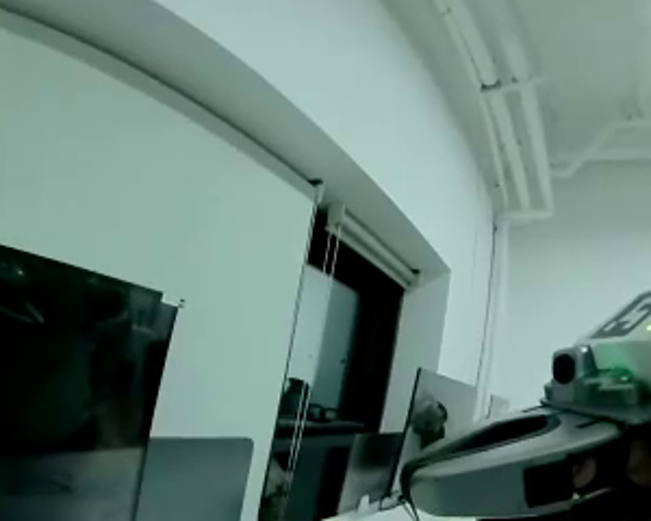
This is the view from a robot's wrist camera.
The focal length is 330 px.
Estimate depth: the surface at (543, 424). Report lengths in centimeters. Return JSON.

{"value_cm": 15.9}

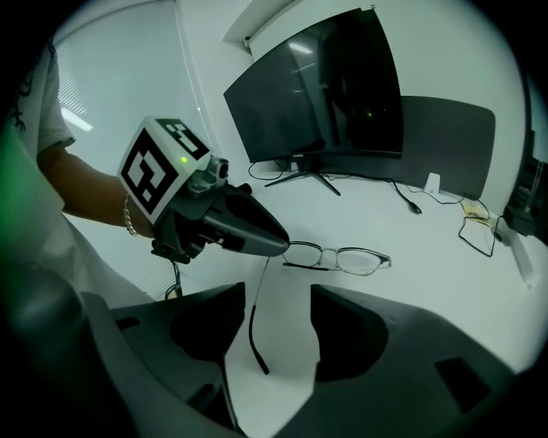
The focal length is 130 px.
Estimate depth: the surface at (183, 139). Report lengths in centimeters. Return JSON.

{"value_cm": 9.3}

